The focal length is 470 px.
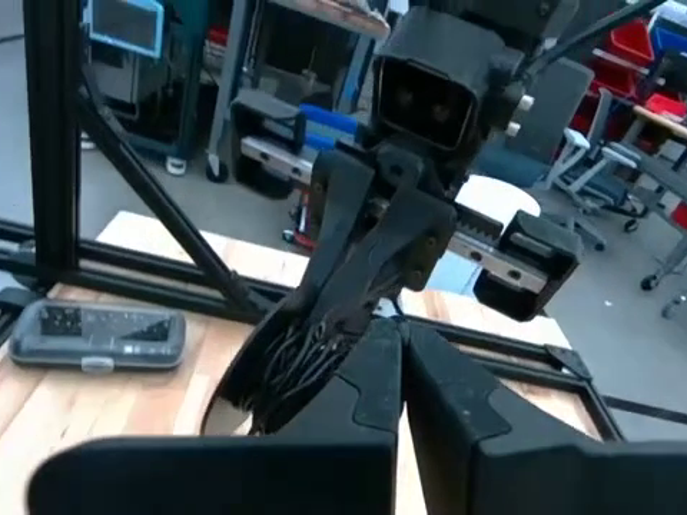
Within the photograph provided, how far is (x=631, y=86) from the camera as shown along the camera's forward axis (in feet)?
12.578

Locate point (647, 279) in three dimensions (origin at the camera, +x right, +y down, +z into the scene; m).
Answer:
(2.064, 0.151, 3.055)

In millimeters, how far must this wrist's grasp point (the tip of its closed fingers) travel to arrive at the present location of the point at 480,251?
116

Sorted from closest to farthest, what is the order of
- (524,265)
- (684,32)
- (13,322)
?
(524,265)
(13,322)
(684,32)

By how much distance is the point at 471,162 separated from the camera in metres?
0.214

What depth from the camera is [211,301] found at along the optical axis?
0.579 meters

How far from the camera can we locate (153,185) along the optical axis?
493 mm

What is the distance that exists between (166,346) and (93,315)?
83mm

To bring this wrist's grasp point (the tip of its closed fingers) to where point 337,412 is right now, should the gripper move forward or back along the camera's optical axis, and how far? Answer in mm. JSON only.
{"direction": "back", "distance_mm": 45}

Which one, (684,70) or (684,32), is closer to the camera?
(684,70)

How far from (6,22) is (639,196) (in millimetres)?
4887

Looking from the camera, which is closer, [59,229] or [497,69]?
[497,69]

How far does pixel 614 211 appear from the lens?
391.8cm

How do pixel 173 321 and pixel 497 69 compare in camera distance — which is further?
pixel 173 321

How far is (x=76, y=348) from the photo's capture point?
0.453 m

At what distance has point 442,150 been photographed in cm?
21.0

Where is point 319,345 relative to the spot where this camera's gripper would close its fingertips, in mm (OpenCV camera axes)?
(-22, 12, 55)

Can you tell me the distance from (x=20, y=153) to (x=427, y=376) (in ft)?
8.283

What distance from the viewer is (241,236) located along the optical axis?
6.854ft

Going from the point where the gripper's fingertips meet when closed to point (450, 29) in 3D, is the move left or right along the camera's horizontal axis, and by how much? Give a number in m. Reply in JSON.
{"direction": "right", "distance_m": 0.028}

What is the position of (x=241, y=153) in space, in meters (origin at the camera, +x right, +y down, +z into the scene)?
(-0.053, -0.054, 0.242)

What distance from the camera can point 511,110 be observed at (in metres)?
0.188

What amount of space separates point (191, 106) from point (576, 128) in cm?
270.9

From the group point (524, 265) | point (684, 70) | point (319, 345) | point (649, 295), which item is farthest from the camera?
point (684, 70)

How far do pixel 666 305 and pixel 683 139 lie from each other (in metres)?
1.221

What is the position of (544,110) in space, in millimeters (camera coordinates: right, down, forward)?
(1180, -860, 2673)

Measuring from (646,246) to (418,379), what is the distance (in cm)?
442.3
